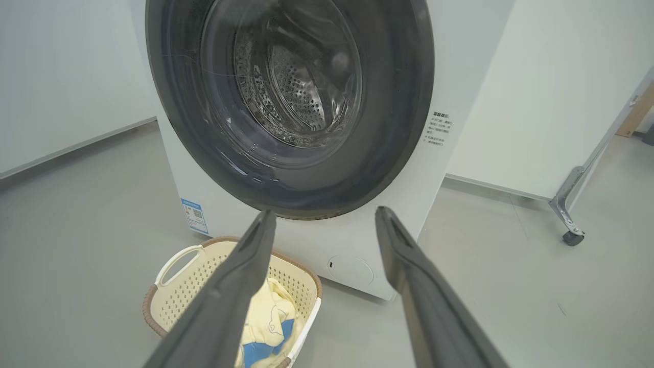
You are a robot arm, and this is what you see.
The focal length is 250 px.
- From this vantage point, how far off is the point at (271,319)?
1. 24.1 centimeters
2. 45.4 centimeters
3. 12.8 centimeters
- 2
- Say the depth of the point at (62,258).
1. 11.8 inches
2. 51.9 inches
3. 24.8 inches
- 3
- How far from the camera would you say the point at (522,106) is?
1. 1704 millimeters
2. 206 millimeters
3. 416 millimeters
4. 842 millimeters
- 4
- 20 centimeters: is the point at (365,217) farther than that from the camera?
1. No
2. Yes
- 2
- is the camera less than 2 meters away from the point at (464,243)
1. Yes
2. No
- 1
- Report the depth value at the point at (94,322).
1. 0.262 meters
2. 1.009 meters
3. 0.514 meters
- 3
